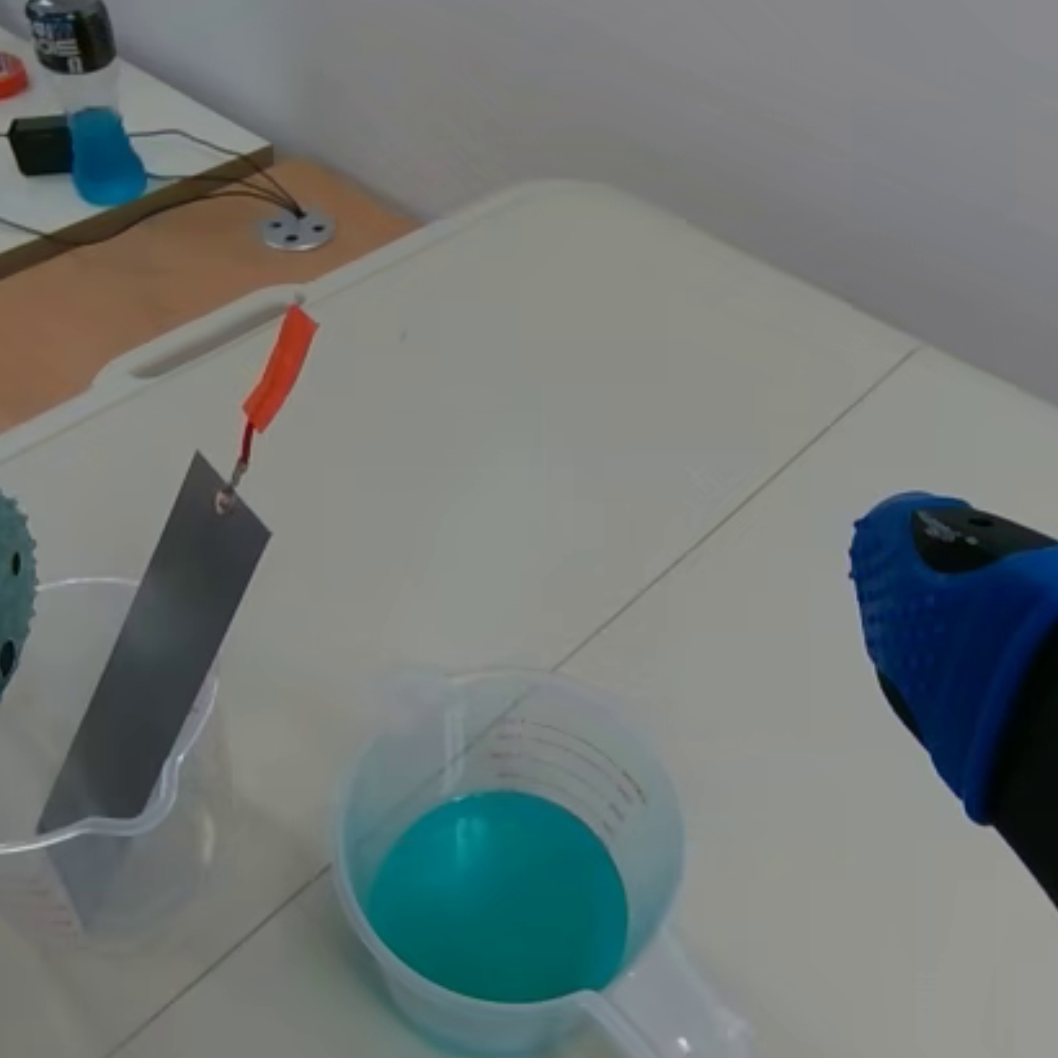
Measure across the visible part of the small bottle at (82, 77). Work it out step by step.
True span ≈ 6.1 cm
Opposite edges: (52, 85), (117, 69)
Span in pixels = √((117 - 52)² + (85 - 69)²) = 67 px
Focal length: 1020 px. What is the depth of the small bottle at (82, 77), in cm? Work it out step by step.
Depth = focal length · true span / span in pixels = 1020 · 6.1 / 67 = 92.9 cm
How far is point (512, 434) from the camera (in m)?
0.490
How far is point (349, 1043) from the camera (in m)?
0.304
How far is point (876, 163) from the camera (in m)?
0.664
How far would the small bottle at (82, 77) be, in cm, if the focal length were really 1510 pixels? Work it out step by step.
Depth = focal length · true span / span in pixels = 1510 · 6.1 / 67 = 137.5 cm
